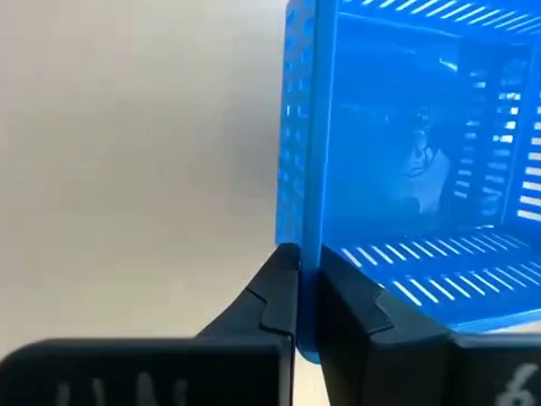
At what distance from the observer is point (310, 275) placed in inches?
3.45

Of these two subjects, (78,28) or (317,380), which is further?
(317,380)

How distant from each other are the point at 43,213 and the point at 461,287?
167mm

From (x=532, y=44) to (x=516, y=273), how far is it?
0.117 metres

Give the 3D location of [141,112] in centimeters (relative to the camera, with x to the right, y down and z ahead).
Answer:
(-5.4, -3.8, 15.4)

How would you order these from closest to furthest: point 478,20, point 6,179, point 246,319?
point 246,319 < point 6,179 < point 478,20

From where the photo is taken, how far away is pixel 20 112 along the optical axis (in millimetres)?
138

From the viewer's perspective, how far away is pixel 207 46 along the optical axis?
6.45 inches

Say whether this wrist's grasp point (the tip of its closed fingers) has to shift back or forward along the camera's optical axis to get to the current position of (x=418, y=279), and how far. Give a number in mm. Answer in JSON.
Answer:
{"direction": "forward", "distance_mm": 41}

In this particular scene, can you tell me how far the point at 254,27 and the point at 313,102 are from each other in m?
0.106

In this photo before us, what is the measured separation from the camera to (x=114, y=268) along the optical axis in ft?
0.493

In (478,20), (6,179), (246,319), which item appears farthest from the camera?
(478,20)

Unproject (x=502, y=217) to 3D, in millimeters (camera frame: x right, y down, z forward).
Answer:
(128, 8, 199)

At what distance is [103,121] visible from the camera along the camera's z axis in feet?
0.488

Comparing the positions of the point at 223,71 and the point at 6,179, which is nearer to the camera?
the point at 6,179

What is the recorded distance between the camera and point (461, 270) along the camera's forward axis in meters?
0.158

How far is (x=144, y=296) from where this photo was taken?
0.155 metres

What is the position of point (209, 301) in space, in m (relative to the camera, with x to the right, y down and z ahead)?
(-0.027, 0.044, 0.165)

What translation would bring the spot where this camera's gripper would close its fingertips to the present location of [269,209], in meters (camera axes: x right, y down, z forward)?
(-0.013, -0.016, 0.066)

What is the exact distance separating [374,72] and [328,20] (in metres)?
0.093

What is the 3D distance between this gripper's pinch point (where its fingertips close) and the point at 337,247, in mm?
64

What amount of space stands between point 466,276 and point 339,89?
3.82 inches

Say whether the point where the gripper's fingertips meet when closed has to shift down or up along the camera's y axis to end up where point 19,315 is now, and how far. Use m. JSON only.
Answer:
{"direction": "down", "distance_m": 0.023}

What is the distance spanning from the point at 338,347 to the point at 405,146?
0.428 feet

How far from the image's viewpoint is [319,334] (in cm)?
8.7

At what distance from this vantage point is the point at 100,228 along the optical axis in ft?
0.488

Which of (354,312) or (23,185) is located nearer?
(354,312)
